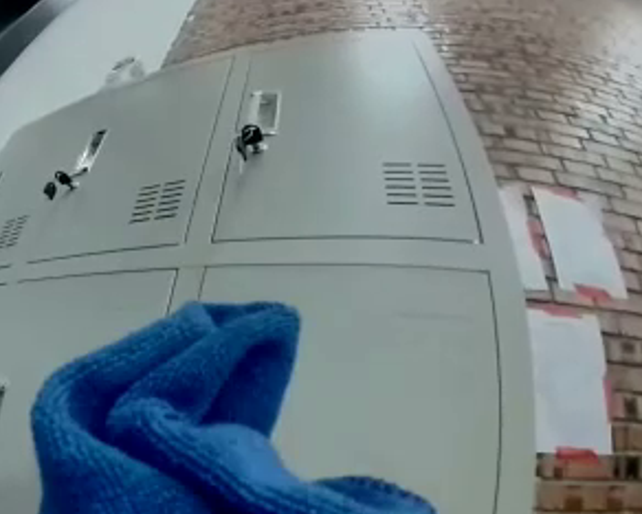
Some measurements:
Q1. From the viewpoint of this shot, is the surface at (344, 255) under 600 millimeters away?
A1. Yes

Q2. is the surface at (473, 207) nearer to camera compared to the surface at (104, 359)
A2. No

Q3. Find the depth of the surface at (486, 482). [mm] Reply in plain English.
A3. I'd say 211 millimeters.

